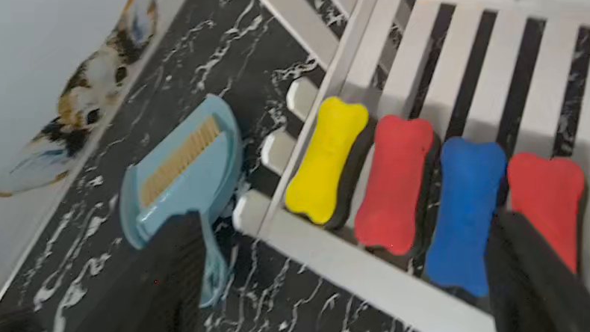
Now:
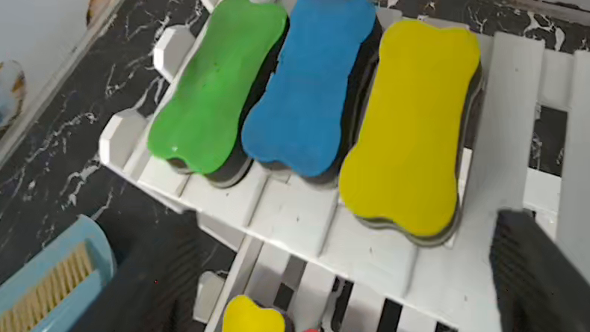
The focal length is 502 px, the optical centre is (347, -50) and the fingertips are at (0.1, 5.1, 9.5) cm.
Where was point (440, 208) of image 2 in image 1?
out of view
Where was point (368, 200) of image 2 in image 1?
out of view
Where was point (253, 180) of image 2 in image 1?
out of view
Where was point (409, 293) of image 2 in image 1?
out of view
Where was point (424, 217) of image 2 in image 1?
out of view
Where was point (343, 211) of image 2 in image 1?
out of view
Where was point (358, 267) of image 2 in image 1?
out of view
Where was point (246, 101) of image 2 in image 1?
out of view
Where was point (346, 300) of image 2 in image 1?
[422, 100]
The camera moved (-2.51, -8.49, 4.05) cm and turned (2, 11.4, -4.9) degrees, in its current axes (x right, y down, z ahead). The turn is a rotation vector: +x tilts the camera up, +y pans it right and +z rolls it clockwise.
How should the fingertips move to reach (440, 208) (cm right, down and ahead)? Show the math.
Match in image 1: out of view, so can't triangulate
Estimated depth ~ 15.7 cm
Right of the camera ~ 2.9 cm
Down from the camera ~ 7.5 cm
Offset = (right, down, depth) - fingertips = (2.9, 7.5, 15.7) - (0.1, 5.1, 9.5) = (2.8, 2.4, 6.2) cm
If I closed now, would that point be between the fingertips? no
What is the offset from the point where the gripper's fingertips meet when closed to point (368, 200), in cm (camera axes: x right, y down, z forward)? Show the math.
Match in image 1: out of view, so can't triangulate
Estimated depth ~ 16.4 cm
Right of the camera ~ 0.7 cm
Down from the camera ~ 7.6 cm
Offset = (right, down, depth) - fingertips = (0.7, 7.6, 16.4) - (0.1, 5.1, 9.5) = (0.6, 2.5, 6.9) cm
If I closed now, would that point be between the fingertips? no
